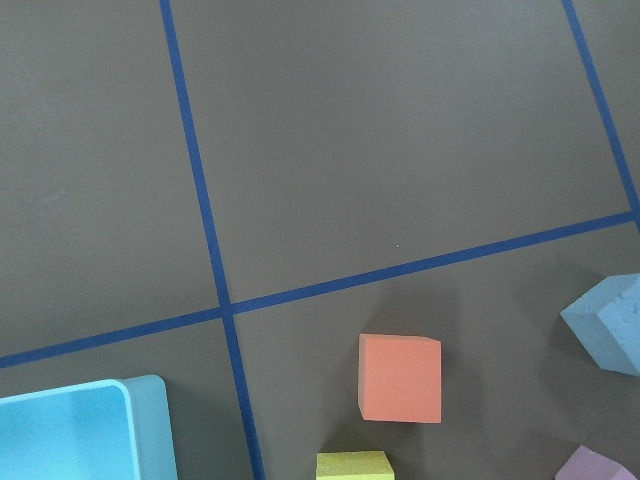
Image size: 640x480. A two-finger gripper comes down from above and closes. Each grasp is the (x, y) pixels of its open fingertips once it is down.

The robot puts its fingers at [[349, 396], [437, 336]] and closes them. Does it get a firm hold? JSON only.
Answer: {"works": true}

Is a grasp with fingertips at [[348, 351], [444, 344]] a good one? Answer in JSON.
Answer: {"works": true}

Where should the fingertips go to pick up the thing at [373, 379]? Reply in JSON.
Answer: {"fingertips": [[348, 372], [444, 376]]}

